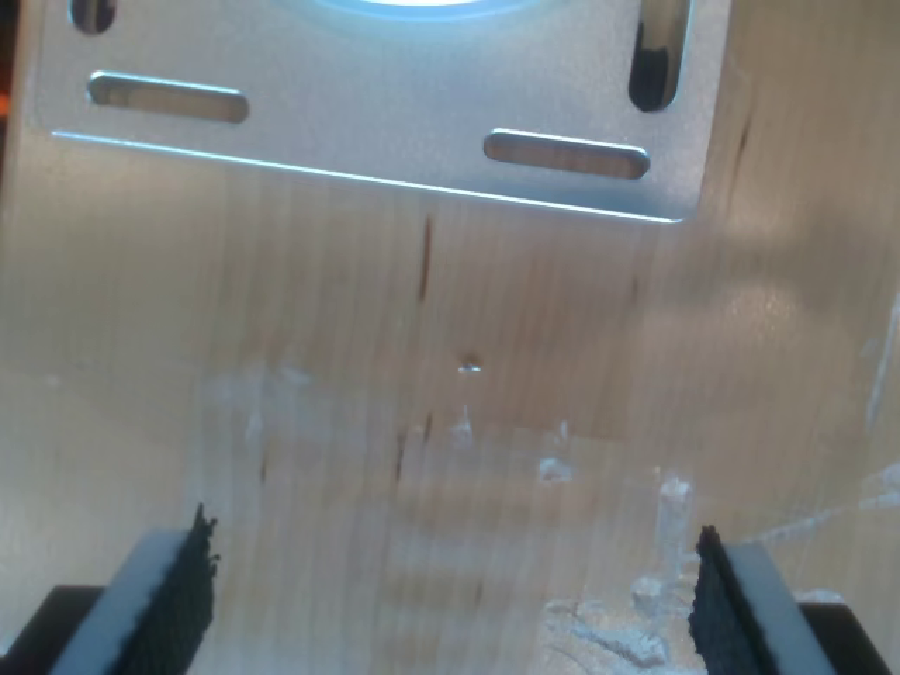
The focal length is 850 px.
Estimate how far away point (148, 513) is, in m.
0.18
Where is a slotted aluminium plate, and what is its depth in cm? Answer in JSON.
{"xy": [380, 125], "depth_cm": 16.3}
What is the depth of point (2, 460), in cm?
17.9
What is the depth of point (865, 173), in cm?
16.6
